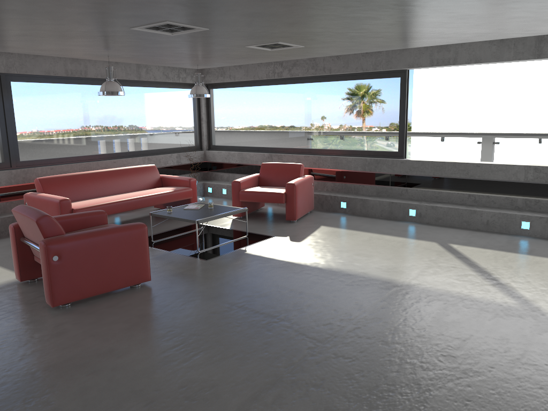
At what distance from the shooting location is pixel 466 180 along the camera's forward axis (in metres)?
7.51

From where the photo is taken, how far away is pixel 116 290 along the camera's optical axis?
16.2 ft

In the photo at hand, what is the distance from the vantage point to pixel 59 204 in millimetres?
6523

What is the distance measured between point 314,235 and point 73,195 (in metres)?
3.82

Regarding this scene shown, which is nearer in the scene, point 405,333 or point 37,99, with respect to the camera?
point 405,333

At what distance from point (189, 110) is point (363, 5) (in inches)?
281

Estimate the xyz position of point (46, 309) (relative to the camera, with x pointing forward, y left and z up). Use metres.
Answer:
(4.47, 2.14, -0.98)

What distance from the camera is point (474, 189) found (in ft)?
24.5

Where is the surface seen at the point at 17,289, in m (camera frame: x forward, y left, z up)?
(4.99, 2.70, -0.89)

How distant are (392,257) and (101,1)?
4.19 meters

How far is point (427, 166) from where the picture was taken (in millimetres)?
7848

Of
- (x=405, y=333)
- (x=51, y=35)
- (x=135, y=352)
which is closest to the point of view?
(x=135, y=352)

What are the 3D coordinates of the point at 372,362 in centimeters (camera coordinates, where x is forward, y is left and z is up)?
(342, -71, -113)

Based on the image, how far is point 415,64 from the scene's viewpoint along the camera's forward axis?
25.3 ft

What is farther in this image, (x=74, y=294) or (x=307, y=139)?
(x=307, y=139)

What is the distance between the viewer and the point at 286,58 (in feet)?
24.9

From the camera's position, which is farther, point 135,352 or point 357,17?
point 357,17

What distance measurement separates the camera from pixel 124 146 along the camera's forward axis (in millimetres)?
9317

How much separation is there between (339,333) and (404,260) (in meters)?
2.16

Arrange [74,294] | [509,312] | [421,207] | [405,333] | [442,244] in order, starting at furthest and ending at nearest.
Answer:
1. [421,207]
2. [442,244]
3. [74,294]
4. [509,312]
5. [405,333]

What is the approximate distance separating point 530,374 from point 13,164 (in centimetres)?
758

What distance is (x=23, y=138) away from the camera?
776 cm

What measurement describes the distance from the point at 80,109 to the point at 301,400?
23.8ft
